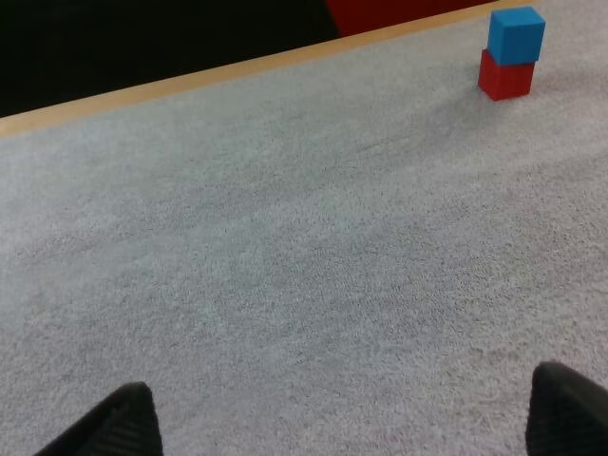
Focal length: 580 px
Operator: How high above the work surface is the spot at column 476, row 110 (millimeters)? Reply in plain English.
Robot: Its height is 0mm.
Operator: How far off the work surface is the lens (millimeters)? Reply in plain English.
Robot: It's 315mm up.
